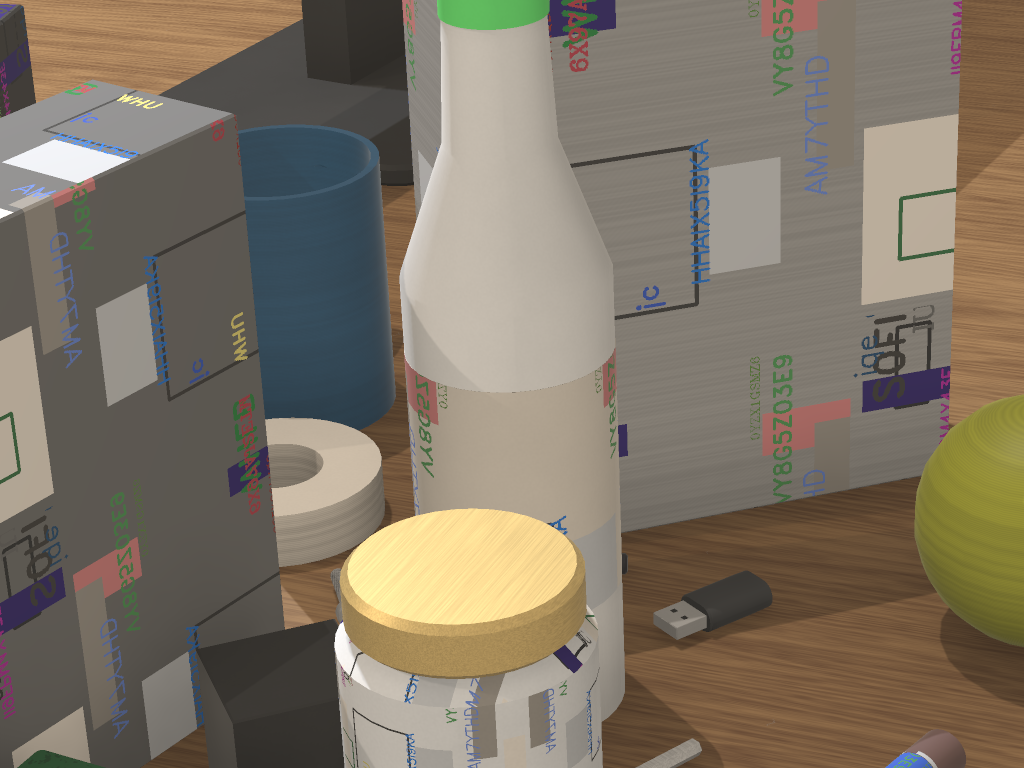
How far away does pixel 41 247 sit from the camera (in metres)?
0.70

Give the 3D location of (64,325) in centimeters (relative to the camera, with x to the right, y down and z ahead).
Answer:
(-11.9, -1.6, 71.3)

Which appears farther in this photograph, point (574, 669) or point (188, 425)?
point (188, 425)

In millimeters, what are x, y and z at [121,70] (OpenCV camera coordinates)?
(-194, -156, 1335)

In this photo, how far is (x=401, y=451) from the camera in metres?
0.95

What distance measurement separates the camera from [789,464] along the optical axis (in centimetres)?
90.3

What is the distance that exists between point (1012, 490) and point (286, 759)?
0.22 metres

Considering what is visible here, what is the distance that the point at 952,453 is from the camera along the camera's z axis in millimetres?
803

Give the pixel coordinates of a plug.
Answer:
(715, 605)

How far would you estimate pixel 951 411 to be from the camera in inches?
37.98

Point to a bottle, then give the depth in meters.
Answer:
(514, 312), 0.725 meters

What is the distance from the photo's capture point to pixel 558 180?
0.73m

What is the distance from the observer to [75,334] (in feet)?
2.35

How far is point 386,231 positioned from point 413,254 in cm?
39.7

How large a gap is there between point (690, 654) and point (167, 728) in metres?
0.16

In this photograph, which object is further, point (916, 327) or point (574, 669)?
point (916, 327)

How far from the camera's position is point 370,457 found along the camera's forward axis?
35.88 inches

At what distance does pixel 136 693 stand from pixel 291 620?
0.298 ft

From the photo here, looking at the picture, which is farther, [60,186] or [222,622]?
[222,622]
